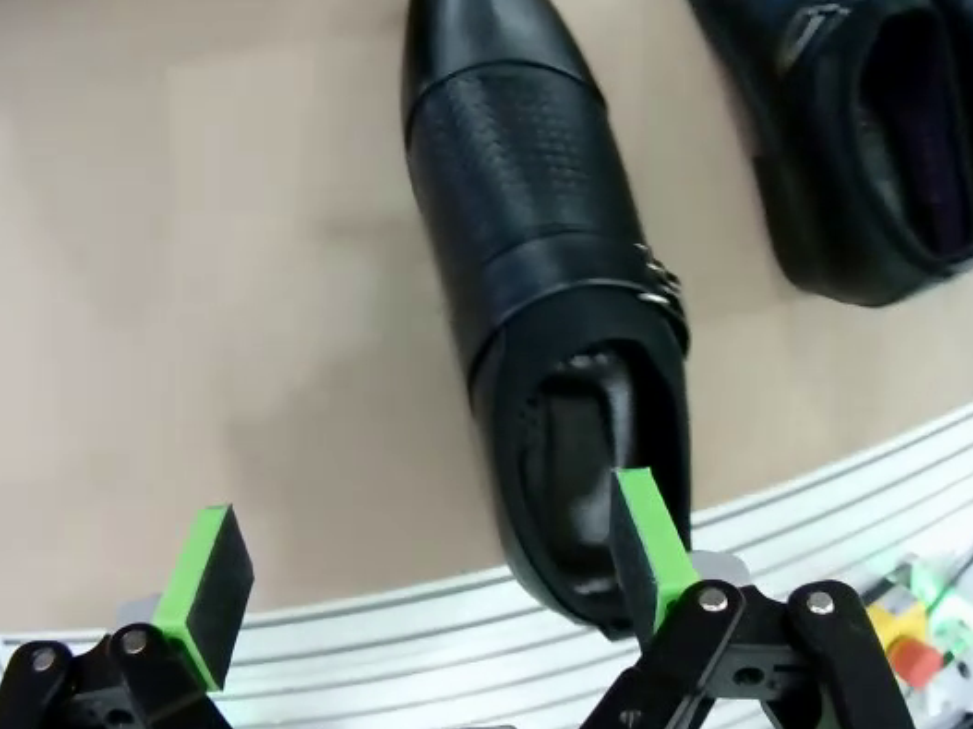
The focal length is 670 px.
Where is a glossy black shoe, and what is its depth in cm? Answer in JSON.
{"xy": [569, 325], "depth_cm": 18.9}
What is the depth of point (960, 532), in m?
0.465
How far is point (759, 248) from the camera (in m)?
0.291
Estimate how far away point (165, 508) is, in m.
0.279
